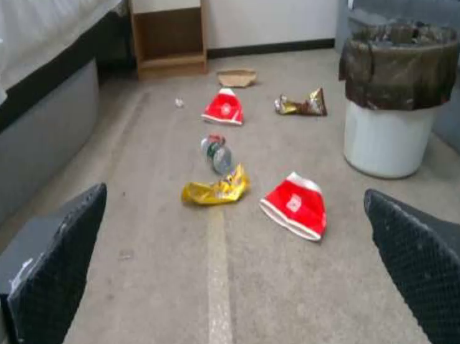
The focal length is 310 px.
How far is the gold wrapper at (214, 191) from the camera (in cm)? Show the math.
Actual size ≈ 16.8 cm
Endpoints: (186, 202), (249, 178)
Apparent size = √((249 - 186)² + (202 - 178)²) = 67 px
Depth = focal length · actual size / apparent size = 310 · 16.8 / 67 = 77.7 cm
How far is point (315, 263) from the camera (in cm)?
60.1
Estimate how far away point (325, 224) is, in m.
0.684
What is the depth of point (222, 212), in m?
0.752
